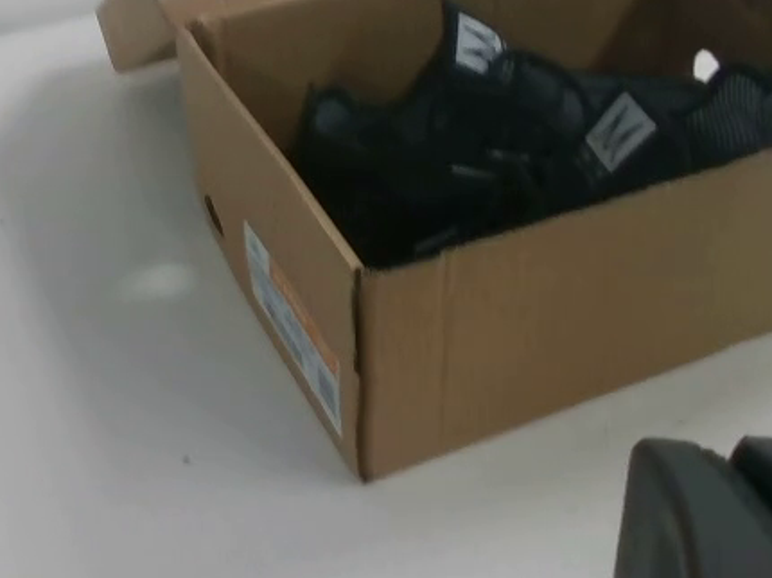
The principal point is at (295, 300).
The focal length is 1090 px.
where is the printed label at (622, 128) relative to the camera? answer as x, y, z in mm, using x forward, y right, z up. (489, 146, 77)
